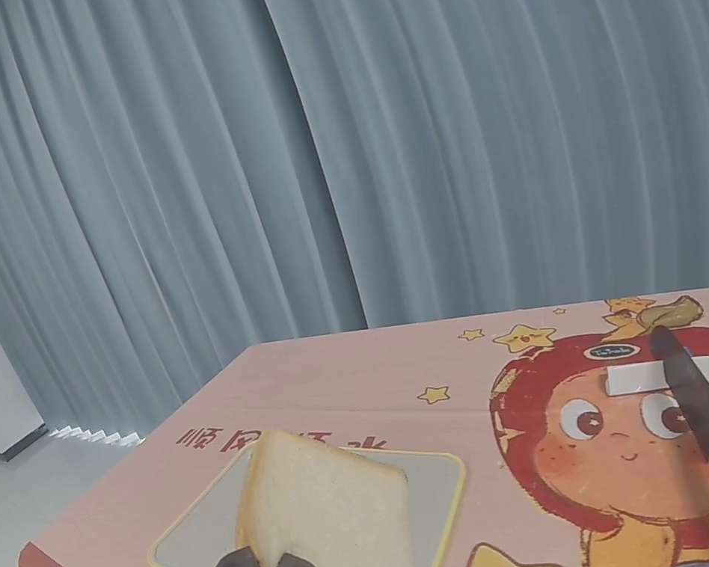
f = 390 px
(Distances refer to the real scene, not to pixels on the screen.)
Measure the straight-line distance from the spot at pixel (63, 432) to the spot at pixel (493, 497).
That's roughly 3.380 m.

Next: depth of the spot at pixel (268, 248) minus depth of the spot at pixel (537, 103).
Roughly 0.331 m.

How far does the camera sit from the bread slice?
It's 0.089 m away.

